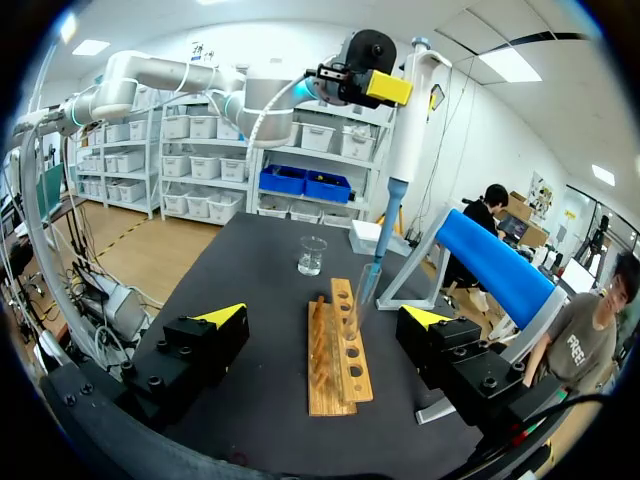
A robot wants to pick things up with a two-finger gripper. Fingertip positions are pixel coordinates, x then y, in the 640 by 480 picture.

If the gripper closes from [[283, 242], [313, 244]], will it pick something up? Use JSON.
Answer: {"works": false, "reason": "misses"}

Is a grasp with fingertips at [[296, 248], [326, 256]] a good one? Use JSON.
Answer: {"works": true}

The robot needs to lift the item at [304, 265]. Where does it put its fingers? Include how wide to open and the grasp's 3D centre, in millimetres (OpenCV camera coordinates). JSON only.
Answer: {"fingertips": [[294, 250], [328, 256]], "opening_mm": 86, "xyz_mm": [-32, 48, 529]}

